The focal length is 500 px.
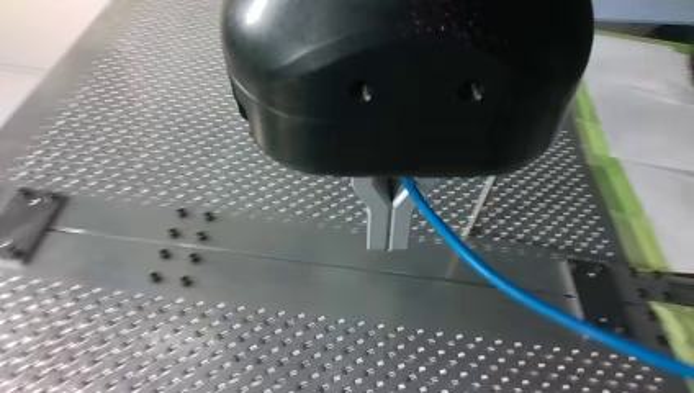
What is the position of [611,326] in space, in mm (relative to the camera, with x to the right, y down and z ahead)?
(273, 121, 528)

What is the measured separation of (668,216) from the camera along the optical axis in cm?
66.7

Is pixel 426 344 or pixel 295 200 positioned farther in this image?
pixel 295 200

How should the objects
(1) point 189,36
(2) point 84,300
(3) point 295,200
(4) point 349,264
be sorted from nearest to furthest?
(2) point 84,300, (4) point 349,264, (3) point 295,200, (1) point 189,36

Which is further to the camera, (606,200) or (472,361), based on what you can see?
(606,200)

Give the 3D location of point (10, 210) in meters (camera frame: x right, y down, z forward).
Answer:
(-0.365, -0.002, 0.533)

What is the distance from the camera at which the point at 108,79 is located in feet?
2.36

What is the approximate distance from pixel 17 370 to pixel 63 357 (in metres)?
0.04

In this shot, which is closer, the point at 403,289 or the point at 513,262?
the point at 403,289

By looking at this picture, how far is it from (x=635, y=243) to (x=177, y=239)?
0.55 m

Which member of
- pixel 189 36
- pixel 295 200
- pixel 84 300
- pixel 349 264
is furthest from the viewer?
pixel 189 36

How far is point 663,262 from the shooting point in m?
0.61

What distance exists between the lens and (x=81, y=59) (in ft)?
2.43

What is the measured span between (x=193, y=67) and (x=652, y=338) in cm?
70.6

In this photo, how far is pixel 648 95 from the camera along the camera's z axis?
90.4cm

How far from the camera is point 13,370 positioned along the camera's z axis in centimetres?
42.4

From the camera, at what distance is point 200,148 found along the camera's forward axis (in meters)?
0.65

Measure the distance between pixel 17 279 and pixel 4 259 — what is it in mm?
26

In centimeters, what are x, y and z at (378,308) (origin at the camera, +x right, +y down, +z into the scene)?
(2.7, 9.9, 51.1)

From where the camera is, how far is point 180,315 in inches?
18.93

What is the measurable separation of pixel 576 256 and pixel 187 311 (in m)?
0.45

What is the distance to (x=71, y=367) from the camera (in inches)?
17.03

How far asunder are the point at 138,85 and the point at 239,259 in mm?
350
